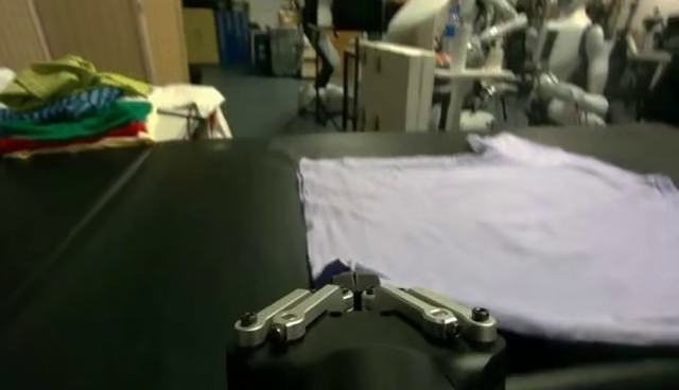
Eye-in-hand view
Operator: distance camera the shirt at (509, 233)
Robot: 40.8 centimetres
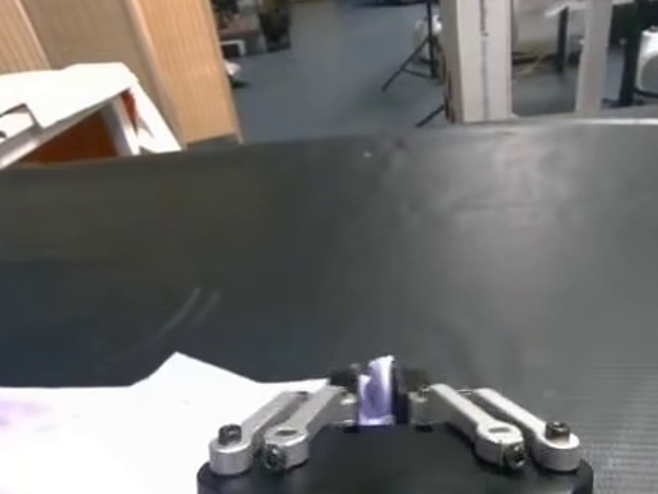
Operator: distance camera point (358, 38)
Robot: 452.6 centimetres
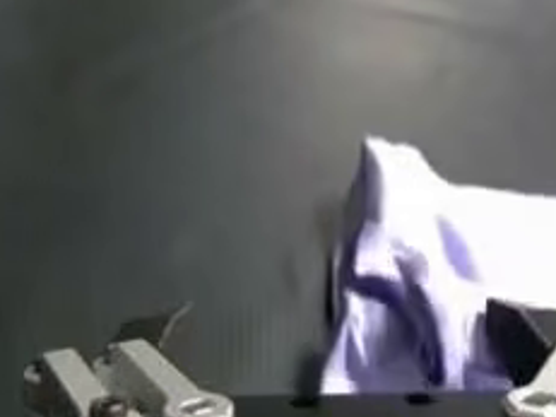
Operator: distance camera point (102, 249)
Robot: 25.3 centimetres
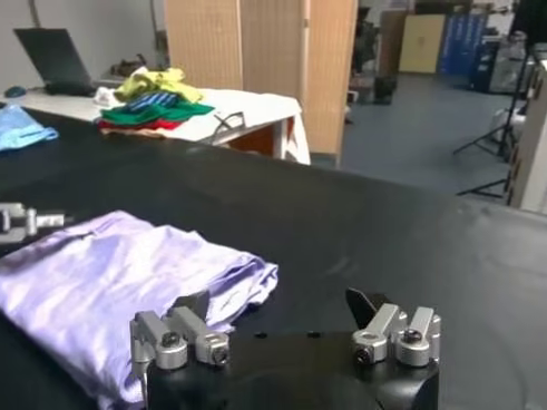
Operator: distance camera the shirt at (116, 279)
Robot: 34.8 centimetres
